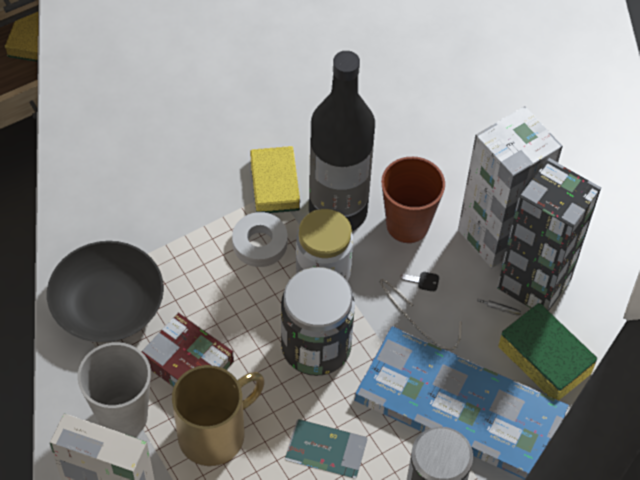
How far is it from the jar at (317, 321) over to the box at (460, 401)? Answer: They're about 0.20 metres apart.
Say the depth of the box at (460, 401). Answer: The box at (460, 401) sits about 1.73 metres away.
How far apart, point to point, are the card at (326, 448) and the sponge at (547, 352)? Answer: Best guess: 0.28 metres.
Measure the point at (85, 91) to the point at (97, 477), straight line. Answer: Looks like 0.62 metres.
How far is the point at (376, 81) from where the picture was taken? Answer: 2.00 metres or so.
